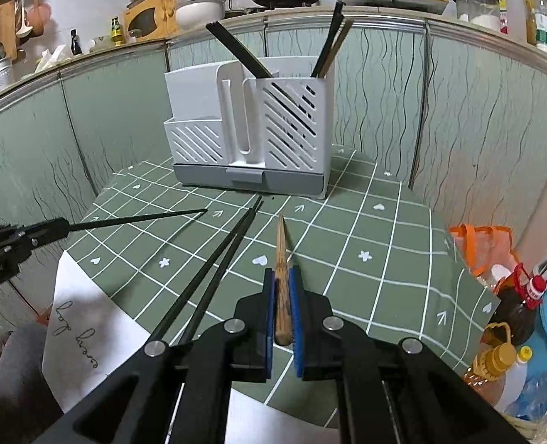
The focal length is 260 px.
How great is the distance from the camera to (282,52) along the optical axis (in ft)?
2.012

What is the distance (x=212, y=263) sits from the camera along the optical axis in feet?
0.867

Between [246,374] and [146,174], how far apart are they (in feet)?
1.550

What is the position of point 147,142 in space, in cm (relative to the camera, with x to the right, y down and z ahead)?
(-49.1, -30.6, 87.5)

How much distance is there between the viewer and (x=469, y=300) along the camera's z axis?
0.217 meters

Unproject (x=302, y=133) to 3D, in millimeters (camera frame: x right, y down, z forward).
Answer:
(35, -106, 295)

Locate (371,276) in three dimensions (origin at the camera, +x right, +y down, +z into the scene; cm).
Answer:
(9.7, 5.5, 23.7)

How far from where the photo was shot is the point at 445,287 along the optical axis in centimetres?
20.8

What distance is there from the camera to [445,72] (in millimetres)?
425

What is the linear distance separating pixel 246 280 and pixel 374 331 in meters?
0.130

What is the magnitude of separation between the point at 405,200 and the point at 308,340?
0.319 metres

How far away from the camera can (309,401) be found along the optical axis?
15.1 centimetres

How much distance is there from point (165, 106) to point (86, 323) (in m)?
0.928

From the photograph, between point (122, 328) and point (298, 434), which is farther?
point (122, 328)

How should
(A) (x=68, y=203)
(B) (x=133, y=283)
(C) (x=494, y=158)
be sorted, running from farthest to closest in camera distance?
(A) (x=68, y=203)
(C) (x=494, y=158)
(B) (x=133, y=283)

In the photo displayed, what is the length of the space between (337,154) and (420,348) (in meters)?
0.432

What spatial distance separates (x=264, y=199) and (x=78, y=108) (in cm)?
72.3

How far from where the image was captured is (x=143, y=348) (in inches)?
2.59

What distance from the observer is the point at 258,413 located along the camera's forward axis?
14.6cm

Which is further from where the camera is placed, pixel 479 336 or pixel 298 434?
pixel 479 336

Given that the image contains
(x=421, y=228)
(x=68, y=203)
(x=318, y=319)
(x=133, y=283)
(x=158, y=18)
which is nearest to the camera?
(x=318, y=319)

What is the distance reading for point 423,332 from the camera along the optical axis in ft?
0.590

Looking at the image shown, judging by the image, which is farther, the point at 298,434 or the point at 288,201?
the point at 288,201
